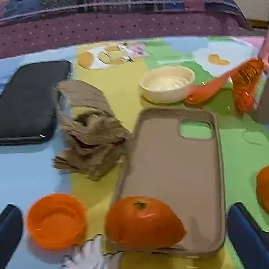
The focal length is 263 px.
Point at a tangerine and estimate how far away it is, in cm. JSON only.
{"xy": [144, 224], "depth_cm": 13.3}
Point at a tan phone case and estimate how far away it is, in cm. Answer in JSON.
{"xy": [174, 171], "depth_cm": 19.8}
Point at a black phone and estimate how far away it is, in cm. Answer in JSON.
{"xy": [28, 103], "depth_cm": 26.6}
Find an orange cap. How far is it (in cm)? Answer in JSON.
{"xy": [56, 222], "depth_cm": 16.4}
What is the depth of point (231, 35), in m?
1.017
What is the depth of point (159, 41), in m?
0.402
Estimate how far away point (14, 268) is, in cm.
14.0
